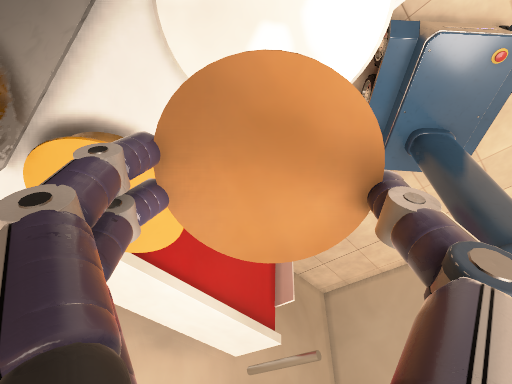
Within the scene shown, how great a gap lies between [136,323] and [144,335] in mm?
62

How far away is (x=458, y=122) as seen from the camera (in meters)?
1.080

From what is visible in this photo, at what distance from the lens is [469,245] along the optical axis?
0.259 ft

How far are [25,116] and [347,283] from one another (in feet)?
8.019

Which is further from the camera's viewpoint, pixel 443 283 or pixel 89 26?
pixel 89 26

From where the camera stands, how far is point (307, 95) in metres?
0.102

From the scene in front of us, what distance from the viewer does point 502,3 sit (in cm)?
104.0

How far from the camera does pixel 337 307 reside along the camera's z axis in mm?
2328

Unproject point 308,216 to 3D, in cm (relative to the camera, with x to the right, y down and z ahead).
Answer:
(2.5, 1.1, 12.8)

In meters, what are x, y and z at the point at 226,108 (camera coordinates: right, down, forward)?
(-0.012, -0.033, 0.107)

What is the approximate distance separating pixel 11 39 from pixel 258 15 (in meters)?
0.252

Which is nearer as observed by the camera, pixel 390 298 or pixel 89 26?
pixel 89 26

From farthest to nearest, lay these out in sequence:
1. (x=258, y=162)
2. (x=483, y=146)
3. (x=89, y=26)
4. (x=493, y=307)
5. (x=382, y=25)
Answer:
(x=483, y=146) > (x=89, y=26) > (x=382, y=25) > (x=258, y=162) > (x=493, y=307)

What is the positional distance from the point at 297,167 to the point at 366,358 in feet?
7.554

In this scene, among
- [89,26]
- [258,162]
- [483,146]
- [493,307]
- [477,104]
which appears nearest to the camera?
[493,307]

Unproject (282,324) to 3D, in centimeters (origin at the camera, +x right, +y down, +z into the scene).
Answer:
(18.1, 90.5, 187.7)

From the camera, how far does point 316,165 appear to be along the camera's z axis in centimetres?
11.6

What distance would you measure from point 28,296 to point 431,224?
0.341 ft

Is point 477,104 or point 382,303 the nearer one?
point 477,104

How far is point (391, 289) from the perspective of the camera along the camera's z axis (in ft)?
6.895

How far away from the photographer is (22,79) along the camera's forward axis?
0.317m

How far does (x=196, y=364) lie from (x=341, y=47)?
141.8 cm

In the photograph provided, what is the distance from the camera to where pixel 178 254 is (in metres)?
1.020
